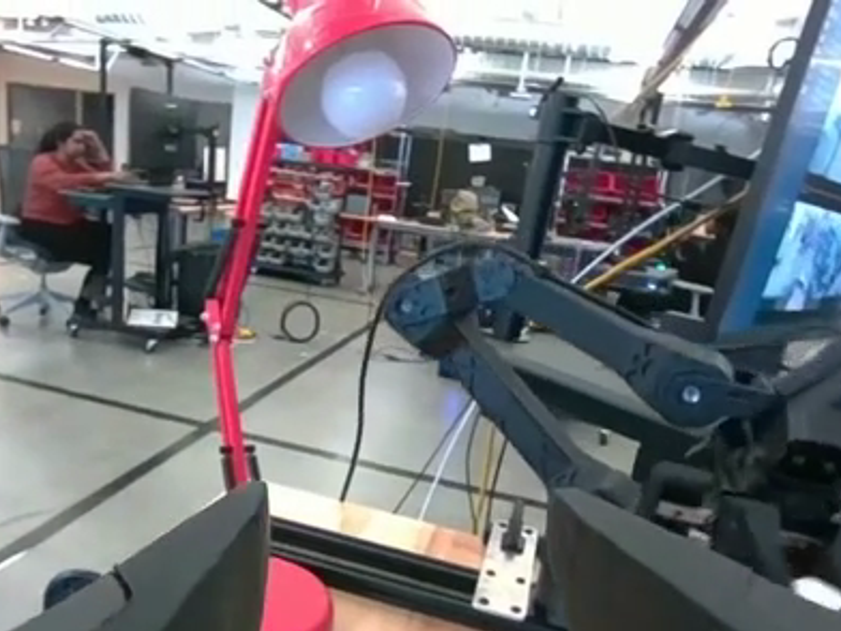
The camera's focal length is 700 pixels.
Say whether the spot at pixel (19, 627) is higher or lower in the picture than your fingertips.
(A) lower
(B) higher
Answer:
A
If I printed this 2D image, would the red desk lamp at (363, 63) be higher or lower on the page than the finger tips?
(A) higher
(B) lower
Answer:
A
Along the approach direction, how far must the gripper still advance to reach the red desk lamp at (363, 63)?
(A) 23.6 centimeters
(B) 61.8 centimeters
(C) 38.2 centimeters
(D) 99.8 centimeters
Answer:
C
